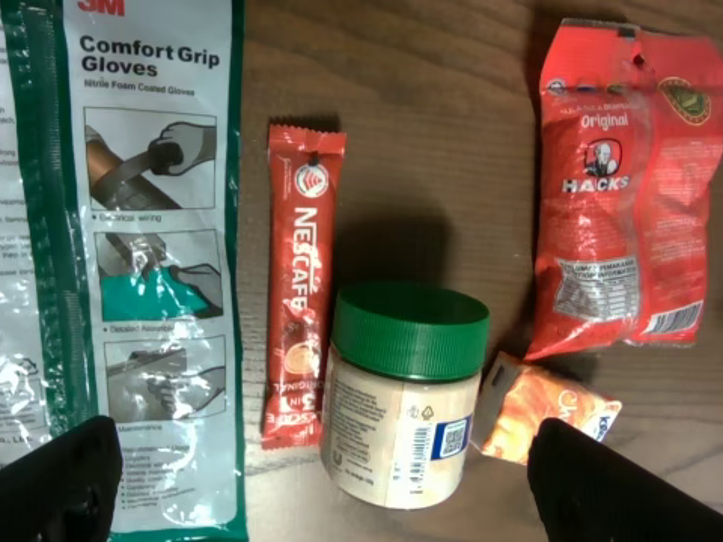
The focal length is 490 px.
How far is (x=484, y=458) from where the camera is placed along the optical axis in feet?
0.965

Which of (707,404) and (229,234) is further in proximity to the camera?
(707,404)

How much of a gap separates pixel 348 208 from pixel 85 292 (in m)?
0.120

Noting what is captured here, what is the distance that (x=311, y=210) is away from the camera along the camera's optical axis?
0.699 ft

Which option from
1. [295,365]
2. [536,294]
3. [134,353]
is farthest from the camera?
[536,294]

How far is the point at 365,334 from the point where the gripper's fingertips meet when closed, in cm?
9.8

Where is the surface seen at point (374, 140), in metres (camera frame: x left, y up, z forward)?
(-0.005, 0.060, 0.226)

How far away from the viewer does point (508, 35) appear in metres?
0.233

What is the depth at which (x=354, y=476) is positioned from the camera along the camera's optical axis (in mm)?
201

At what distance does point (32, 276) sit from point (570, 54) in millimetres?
244

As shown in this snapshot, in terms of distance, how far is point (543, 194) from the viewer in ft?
0.805

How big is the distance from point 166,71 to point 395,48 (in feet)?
0.326

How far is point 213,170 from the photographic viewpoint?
0.659ft

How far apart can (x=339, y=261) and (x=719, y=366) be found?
270mm

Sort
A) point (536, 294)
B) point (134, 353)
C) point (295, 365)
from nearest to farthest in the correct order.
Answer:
1. point (134, 353)
2. point (295, 365)
3. point (536, 294)

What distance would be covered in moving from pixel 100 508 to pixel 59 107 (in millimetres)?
147

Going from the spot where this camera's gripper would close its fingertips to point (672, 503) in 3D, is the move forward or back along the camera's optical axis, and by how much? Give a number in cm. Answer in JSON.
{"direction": "back", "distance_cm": 3.0}

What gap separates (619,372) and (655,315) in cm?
6.8

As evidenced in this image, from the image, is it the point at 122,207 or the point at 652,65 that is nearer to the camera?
the point at 122,207

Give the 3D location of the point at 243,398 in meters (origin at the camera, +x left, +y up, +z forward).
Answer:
(0.058, -0.063, 0.236)

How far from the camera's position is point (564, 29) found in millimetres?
216

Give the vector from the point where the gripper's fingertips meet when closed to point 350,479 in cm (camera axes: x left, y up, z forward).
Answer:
(-0.4, -5.3, 10.8)

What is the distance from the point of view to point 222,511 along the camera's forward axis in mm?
237

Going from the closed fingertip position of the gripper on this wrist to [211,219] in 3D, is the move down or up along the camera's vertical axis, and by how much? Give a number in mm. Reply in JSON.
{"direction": "up", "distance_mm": 56}

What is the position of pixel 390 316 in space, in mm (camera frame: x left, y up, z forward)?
(-11, -17, 187)

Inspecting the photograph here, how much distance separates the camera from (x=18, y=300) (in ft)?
0.602

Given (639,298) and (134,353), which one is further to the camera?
(639,298)
